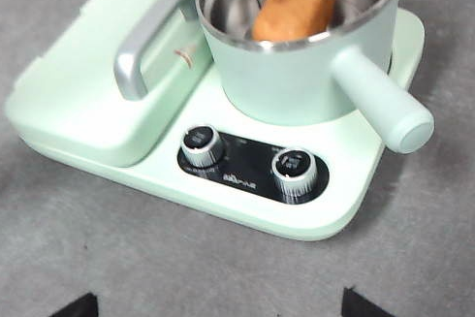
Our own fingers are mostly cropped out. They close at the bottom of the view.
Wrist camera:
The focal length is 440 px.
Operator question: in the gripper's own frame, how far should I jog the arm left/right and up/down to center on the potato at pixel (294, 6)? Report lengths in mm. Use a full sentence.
The alignment correction needed for the potato at pixel (294, 6) in the gripper frame is 55 mm right and 89 mm up.
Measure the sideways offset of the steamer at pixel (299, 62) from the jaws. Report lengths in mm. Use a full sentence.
With respect to the gripper tips, the lateral displacement of the steamer at pixel (299, 62) is 56 mm right.
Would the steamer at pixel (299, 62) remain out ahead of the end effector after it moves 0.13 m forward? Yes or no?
Yes.
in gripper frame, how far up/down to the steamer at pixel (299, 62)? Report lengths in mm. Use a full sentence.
The up/down offset of the steamer at pixel (299, 62) from the tool axis, in the tool frame, is 52 mm up.
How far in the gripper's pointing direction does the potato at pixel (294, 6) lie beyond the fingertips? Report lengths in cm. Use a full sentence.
Moving straight along its axis, the tool tip reaches the level of the potato at pixel (294, 6) after 25.2 cm.
